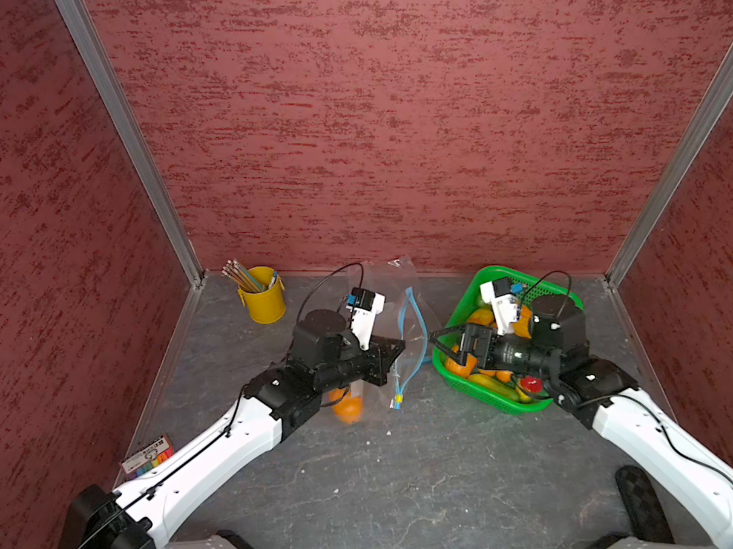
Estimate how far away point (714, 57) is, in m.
0.835
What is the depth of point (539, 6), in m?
0.759
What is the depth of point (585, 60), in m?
0.826
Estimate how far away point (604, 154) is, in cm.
98.0
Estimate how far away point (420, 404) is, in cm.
97.9
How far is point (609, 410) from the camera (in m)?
0.524
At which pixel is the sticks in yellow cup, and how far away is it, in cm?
(232, 268), 99.8 cm
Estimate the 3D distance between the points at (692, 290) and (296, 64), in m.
0.951
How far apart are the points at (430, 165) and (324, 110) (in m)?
0.259
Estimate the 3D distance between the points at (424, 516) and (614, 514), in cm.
36.6
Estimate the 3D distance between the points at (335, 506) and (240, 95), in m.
0.834
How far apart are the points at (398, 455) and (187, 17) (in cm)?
91.2
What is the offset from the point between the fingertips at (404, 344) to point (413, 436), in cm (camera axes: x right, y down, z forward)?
2.8, 20.6, 17.5
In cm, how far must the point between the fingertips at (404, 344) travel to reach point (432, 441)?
28.1
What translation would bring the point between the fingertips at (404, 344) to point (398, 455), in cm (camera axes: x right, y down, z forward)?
-0.5, 23.9, 14.9
